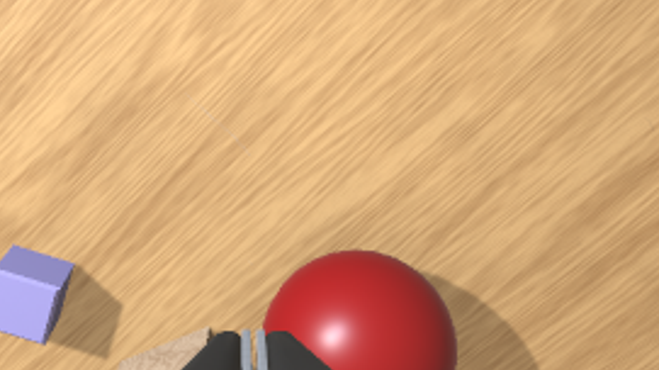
the ball at (373, 329) sideways distance from gripper - Right: 4.0 cm.
forward gap from the fingertips along the tool axis to the ball at (373, 329) - 10.7 cm.
lateral move to align with the cube at (27, 295) - Left: 7.6 cm.
